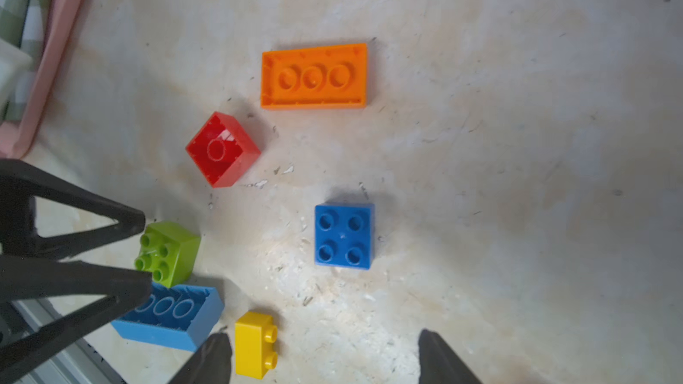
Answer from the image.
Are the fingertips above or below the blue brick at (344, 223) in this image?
below
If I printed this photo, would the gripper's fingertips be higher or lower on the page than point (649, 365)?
higher
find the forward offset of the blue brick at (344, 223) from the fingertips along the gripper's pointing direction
68 mm
